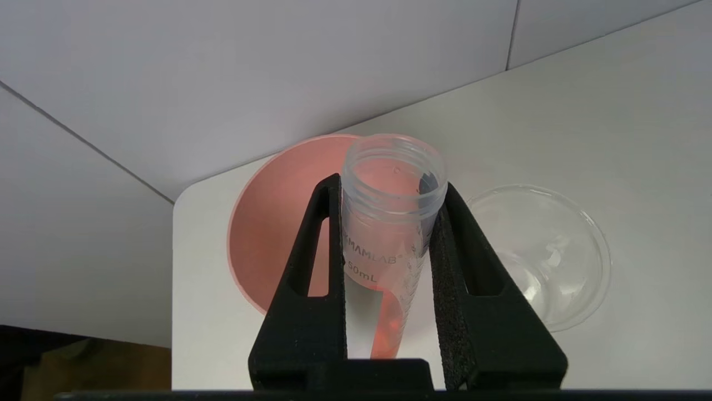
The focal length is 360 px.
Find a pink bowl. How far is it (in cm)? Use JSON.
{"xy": [278, 233], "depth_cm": 31.6}
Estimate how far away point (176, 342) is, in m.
0.333
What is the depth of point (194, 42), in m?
0.265
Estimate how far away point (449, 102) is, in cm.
37.8
